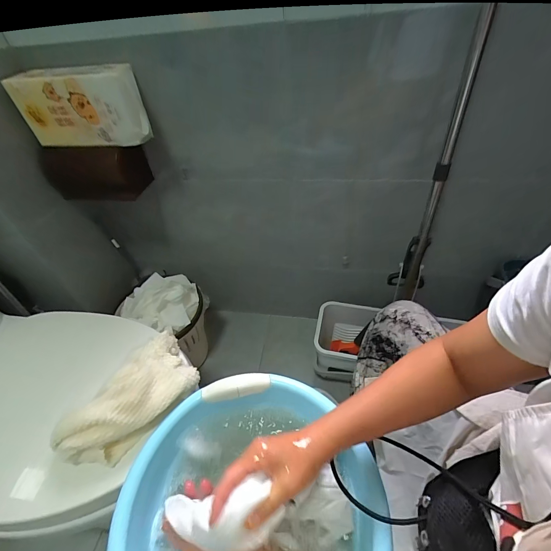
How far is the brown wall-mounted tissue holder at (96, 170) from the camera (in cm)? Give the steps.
Opposite edges: (43, 174), (152, 173)
True size ≈ 26.8 cm
Size in the image = √((152 - 43)² + (174 - 173)²) = 109 px
Focal length ≈ 300 px
Depth = focal length × true size / size in the image = 300 × 26.8 / 109 = 73.8 cm
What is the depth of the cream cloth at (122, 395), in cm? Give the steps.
Opposite edges: (66, 461), (182, 352)
True size ≈ 25.6 cm
Size in the image = √((182 - 66)² + (461 - 352)²) = 159 px
Depth = focal length × true size / size in the image = 300 × 25.6 / 159 = 48.3 cm
